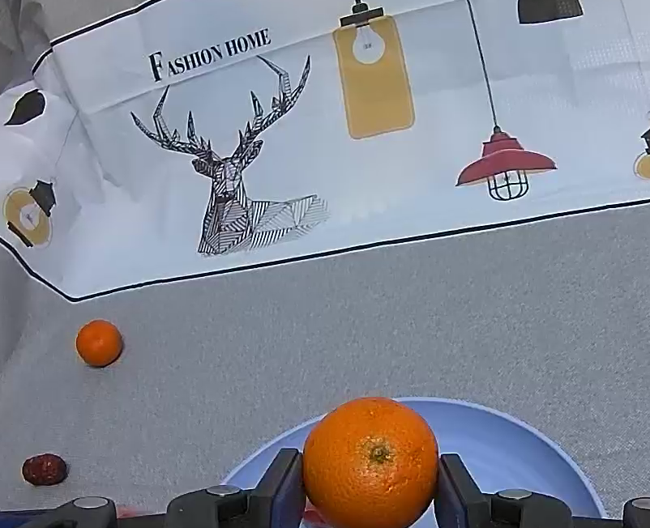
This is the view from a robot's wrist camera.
In this picture, how far from the camera is point (x=214, y=355) in cm? -> 42
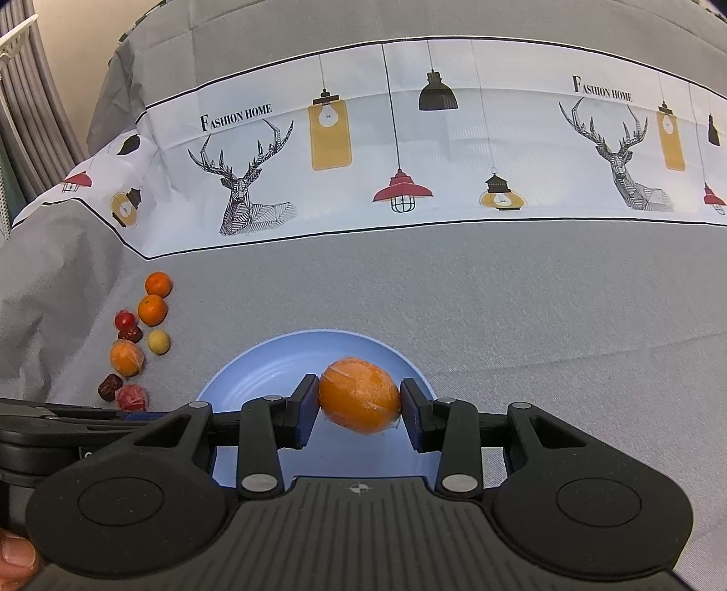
In this picture, how far from the camera is point (x=521, y=216) in cm? -> 39
